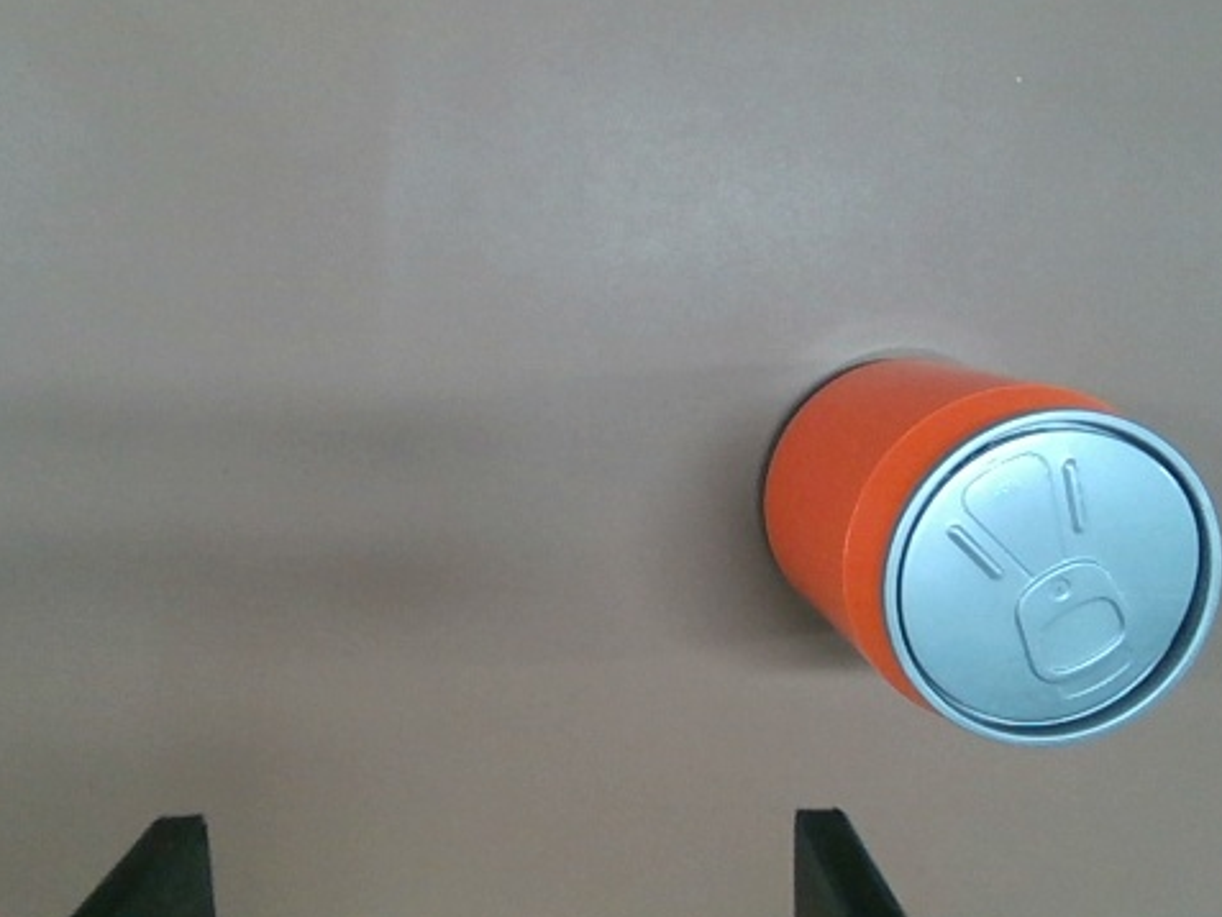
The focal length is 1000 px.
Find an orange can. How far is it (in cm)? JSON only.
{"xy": [1010, 544], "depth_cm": 45.7}
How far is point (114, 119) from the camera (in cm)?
60.1
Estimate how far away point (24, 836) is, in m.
0.68
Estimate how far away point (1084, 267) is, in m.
0.64
